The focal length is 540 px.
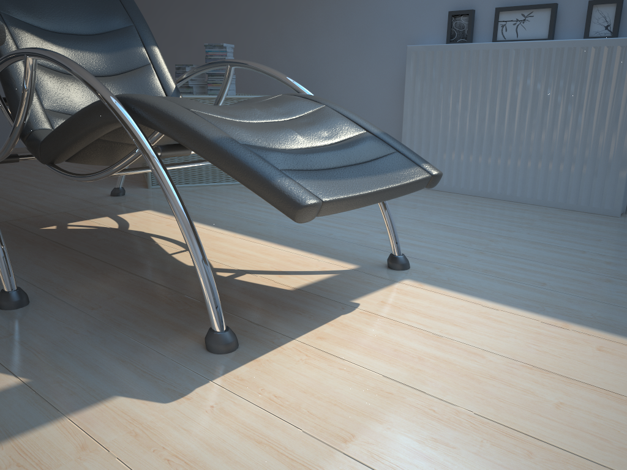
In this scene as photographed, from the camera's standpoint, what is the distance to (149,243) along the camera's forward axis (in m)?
2.02

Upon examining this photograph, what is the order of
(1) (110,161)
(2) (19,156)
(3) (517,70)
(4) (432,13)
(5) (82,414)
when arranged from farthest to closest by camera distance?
(4) (432,13) → (3) (517,70) → (2) (19,156) → (1) (110,161) → (5) (82,414)

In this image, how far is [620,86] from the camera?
7.98 ft

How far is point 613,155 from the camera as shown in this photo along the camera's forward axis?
8.21 ft

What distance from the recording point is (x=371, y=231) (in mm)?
2241

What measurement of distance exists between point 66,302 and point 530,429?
3.89 feet

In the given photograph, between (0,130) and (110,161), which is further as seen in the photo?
(0,130)

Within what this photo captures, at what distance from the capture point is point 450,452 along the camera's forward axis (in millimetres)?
894

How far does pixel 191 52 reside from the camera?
446 cm

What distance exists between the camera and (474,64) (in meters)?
2.84

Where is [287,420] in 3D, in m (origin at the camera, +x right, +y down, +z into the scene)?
(-0.05, 0.33, 0.97)

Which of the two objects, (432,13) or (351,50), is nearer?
(432,13)

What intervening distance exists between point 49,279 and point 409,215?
1541mm

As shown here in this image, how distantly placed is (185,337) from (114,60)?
139 cm

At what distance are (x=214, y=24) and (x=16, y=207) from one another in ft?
7.65

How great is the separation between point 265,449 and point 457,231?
1.56 m

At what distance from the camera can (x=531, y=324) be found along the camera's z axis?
1.38 meters

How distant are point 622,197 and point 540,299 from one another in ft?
4.25

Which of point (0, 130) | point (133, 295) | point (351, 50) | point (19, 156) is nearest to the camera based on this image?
point (133, 295)

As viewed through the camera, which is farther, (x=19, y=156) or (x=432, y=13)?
(x=432, y=13)

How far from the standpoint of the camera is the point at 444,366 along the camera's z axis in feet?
3.82

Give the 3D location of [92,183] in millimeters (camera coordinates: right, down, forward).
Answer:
(-1300, -304, 3189)

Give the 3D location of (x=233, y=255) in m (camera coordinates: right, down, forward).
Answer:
(-0.28, 0.07, 1.90)
